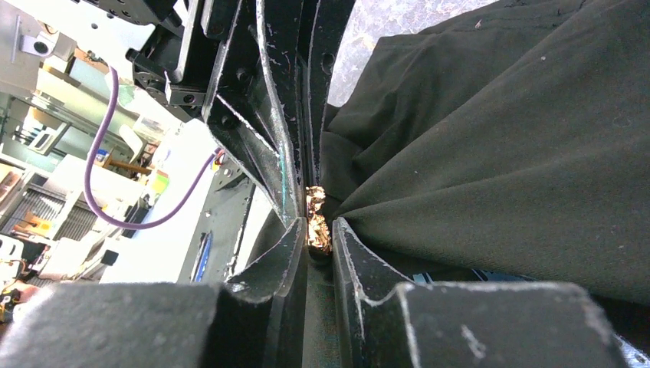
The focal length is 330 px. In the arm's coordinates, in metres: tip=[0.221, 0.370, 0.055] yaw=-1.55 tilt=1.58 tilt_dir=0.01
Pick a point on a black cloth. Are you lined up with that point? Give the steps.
Black cloth: pixel (486, 142)
Where the gripper would land if lowered straight down: (320, 222)
Offset right in the image ≈ 0.070 m
Offset up in the image ≈ 0.035 m
Image right, in the arm's axes = (cos(yaw), sin(yaw)) = (cos(-1.55), sin(-1.55)) = (0.021, -1.000)
Image up, in the arm's axes = (-sin(yaw), cos(yaw)) = (1.000, 0.021)
Move = offset right × image right + offset up × image up = 0.070 × (0.021, -1.000) + 0.035 × (1.000, 0.021) = (0.036, -0.069) m
New position = tip + move = (0.221, 0.370) + (0.036, -0.069) = (0.257, 0.301) m
Distance to move = √(0.036² + (-0.069)²) = 0.078 m
Lined up (within 0.02 m)? 0.078 ≥ 0.02, so no
